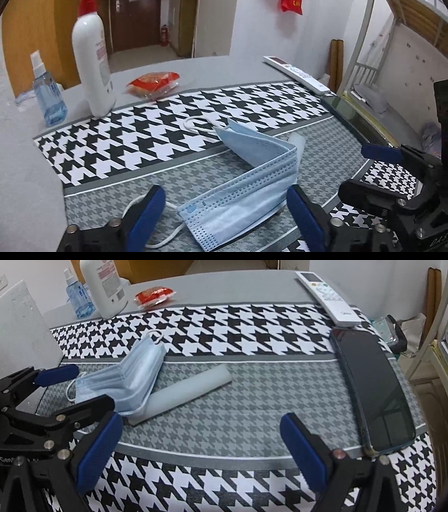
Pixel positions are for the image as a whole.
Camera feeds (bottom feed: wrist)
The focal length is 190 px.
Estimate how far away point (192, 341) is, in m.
0.243
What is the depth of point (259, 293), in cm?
30.9
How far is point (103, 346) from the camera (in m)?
0.273
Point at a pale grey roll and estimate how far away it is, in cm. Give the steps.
Pixel: (191, 389)
Endpoints: (173, 384), (182, 404)
Size in pixels = sqrt((182 - 173)^2 + (404 - 384)^2) = 22 px
Real size: about 2.1 cm
Depth = focal length * real size / size in pixels = 190 * 2.1 / 22 = 18.1 cm
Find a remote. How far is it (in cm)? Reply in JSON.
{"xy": [327, 296], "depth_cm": 24.2}
